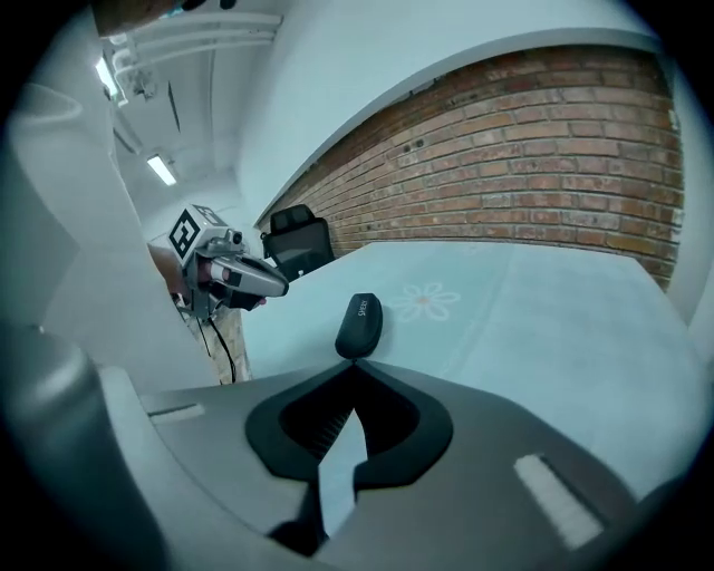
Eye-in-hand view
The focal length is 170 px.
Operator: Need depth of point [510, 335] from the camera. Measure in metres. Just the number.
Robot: 0.204
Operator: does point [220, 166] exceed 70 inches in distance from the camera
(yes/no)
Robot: yes
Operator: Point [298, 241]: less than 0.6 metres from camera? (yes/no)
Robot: no
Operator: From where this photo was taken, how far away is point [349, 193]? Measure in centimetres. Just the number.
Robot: 104.7
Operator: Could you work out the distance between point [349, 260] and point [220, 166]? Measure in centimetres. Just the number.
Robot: 459.1
